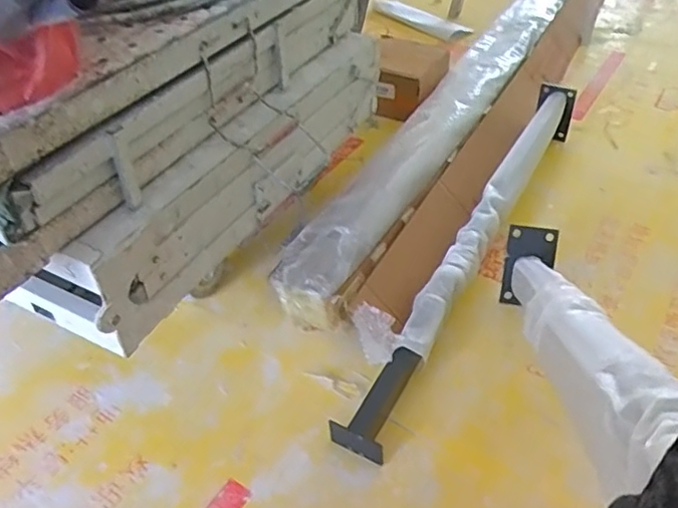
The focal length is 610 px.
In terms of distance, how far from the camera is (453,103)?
1.406 meters

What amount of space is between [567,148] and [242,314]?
2.900 ft

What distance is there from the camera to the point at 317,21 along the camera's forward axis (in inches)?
39.18

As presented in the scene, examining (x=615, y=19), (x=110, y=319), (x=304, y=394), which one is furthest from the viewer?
(x=615, y=19)

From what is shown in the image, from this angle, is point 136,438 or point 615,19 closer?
point 136,438

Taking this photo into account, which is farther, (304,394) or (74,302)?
(304,394)

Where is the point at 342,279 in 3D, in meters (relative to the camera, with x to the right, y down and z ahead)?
(0.005, 0.043, 1.028)

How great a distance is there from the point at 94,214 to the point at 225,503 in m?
0.443

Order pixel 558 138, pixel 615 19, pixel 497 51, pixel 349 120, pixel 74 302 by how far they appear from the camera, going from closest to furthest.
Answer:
1. pixel 74 302
2. pixel 349 120
3. pixel 558 138
4. pixel 497 51
5. pixel 615 19

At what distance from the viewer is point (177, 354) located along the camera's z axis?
3.490 feet

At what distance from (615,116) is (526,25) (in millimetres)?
410

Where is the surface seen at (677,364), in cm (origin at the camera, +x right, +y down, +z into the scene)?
(56.4, 18.5, 102.2)

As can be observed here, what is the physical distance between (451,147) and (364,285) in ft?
1.477

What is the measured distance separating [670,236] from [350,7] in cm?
77.7

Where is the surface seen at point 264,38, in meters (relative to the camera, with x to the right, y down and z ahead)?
(-0.107, -0.310, 0.872)

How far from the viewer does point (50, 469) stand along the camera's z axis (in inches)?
34.84

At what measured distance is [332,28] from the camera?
1.047 metres

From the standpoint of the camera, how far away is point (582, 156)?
1.436 meters

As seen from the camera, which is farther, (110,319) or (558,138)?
(558,138)

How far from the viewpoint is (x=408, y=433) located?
0.937m

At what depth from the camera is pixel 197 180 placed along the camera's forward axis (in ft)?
2.632

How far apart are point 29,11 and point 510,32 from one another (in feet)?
5.031

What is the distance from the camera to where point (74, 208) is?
26.89 inches
